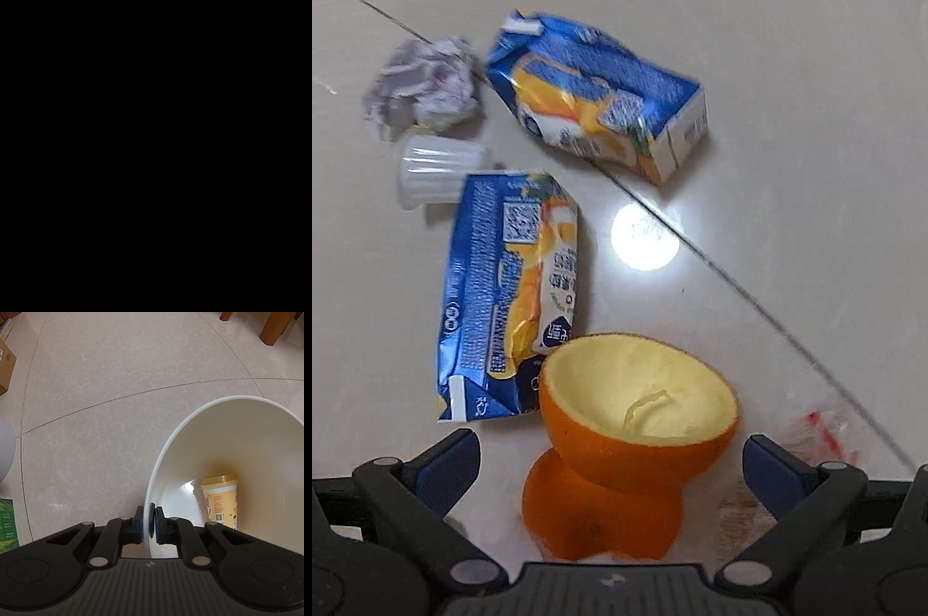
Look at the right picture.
How wide is the flattened blue-and-orange juice carton at x=503, y=296, so I know how far to open the claw in cm?
Approx. 6.0 centimeters.
What's the length of the vector from the small ribbed white plastic cup at x=440, y=170 to the flattened blue-and-orange juice carton at x=503, y=296 in cm?
Approx. 8.0 centimeters.
Where along the depth axis is the small ribbed white plastic cup at x=440, y=170, counting from the camera in cm?
Approx. 20.5 centimeters.
